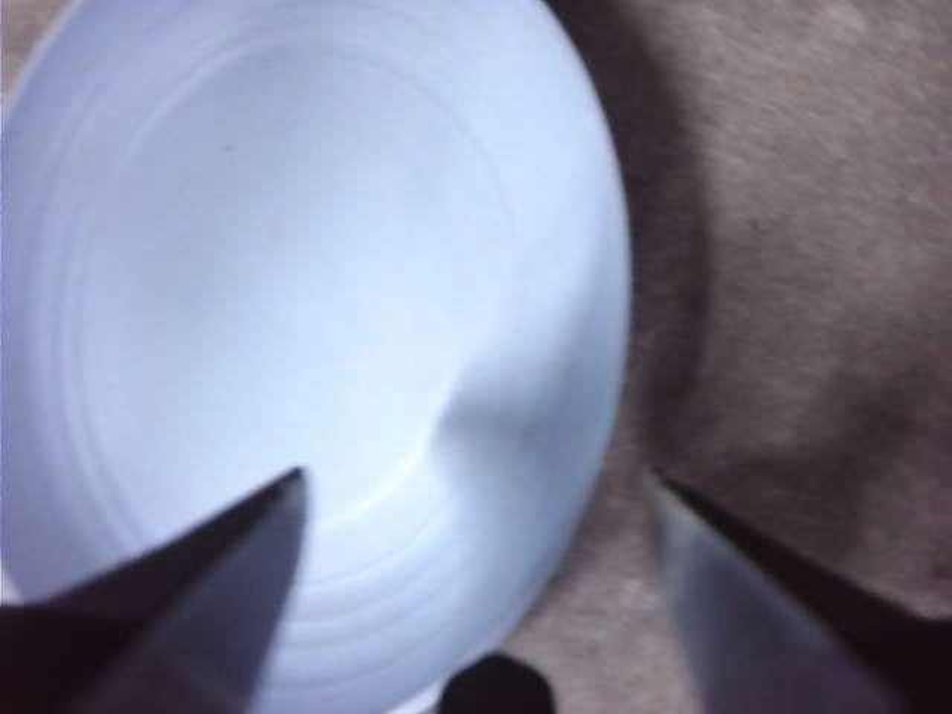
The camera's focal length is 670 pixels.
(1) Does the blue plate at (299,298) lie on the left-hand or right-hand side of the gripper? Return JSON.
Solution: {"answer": "left"}
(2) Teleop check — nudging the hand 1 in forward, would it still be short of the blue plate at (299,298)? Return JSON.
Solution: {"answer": true}
